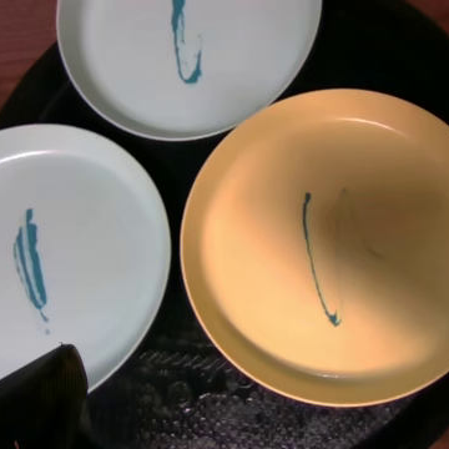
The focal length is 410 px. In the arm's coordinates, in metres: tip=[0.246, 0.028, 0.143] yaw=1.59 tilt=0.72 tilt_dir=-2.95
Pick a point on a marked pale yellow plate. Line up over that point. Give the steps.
Marked pale yellow plate: pixel (344, 243)
Spot straight below the gripper: (309, 351)
Offset right in the image ≈ 0.022 m
Offset up in the image ≈ 0.063 m
Image right, in the arm's axes = (cos(yaw), sin(yaw)) = (cos(1.59), sin(1.59)) = (-0.019, 1.000)
Image up, in the arm's axes = (-sin(yaw), cos(yaw)) = (-1.000, -0.019)
Move = offset right × image right + offset up × image up = 0.022 × (-0.019, 1.000) + 0.063 × (-1.000, -0.019) = (-0.063, 0.021) m
Goal = tip + move = (0.246, 0.028) + (-0.063, 0.021) = (0.183, 0.049) m
Length of the move = √((-0.063)² + 0.021²) = 0.066 m
Lined up already (within 0.02 m)? 0.066 ≥ 0.02, so no
